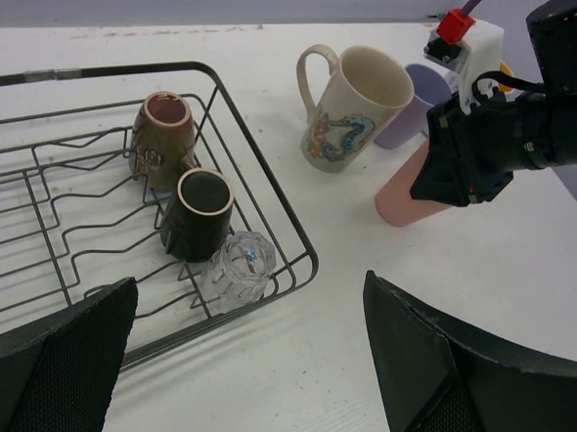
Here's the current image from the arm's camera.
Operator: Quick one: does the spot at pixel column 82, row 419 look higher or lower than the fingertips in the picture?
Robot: lower
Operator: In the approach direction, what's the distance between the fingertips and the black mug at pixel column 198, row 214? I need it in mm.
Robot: 146
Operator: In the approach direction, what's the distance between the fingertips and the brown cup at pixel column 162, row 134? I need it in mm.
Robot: 218
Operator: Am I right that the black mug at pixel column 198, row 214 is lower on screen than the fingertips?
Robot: no
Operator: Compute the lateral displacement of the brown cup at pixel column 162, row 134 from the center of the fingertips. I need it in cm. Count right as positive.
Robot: -8.7
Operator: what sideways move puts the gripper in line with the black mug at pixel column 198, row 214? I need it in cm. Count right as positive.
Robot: -5.1
